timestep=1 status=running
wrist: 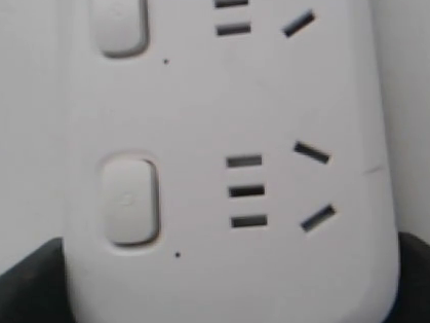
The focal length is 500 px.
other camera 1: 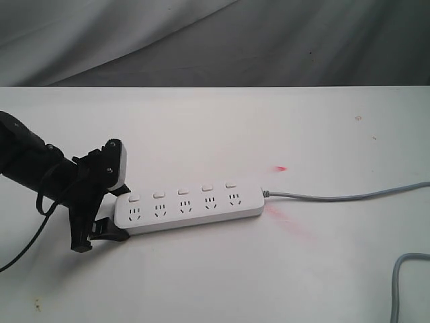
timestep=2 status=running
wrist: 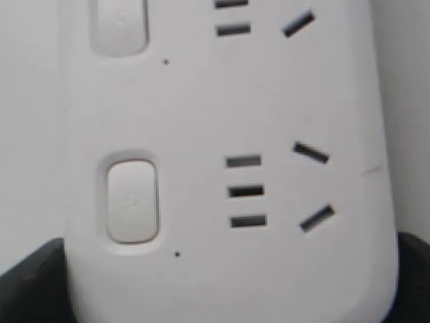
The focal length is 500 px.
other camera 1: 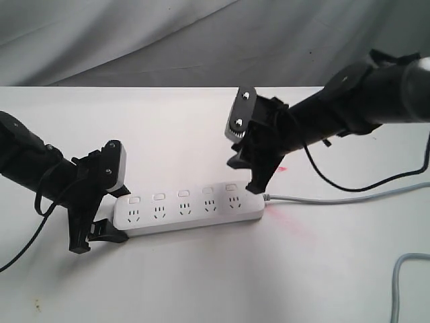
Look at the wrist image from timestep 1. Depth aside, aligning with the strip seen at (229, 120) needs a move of 0.1 cm left and 4.3 cm up.
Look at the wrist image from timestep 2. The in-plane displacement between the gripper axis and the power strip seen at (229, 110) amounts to 0.1 cm left and 4.5 cm up.
